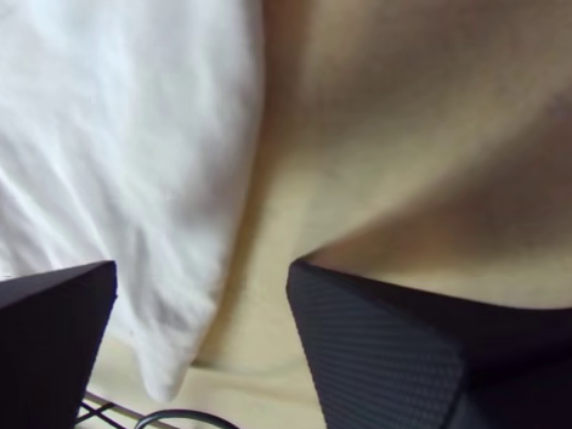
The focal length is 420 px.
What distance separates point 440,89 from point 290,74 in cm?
3.0

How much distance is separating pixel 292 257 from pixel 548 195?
0.069m

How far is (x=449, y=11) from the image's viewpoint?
64mm

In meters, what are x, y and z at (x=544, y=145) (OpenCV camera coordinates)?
(0.054, -0.012, 0.074)

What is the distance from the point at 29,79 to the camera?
0.322ft

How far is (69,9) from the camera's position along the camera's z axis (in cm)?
7.9

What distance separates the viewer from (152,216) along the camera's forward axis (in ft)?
0.347

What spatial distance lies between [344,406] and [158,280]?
68mm

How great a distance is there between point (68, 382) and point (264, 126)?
0.070 metres

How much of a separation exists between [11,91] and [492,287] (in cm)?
15.0

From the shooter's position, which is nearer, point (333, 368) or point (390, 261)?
point (333, 368)

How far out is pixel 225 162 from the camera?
9.5 cm

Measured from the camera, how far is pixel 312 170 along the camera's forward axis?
3.72 inches

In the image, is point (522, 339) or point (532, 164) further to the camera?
point (532, 164)

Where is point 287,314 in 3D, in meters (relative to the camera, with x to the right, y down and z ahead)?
(0.001, 0.032, 0.132)

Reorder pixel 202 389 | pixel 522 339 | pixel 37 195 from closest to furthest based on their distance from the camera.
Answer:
1. pixel 522 339
2. pixel 37 195
3. pixel 202 389

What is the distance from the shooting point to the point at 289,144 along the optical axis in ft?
0.300

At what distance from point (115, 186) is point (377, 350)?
82 millimetres

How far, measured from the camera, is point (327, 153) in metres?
0.091

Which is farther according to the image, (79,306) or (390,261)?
(390,261)

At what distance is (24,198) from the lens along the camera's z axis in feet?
0.435

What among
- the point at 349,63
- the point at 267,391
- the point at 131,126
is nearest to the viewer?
the point at 349,63

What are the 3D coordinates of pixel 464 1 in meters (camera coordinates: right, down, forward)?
(0.033, -0.035, 0.062)
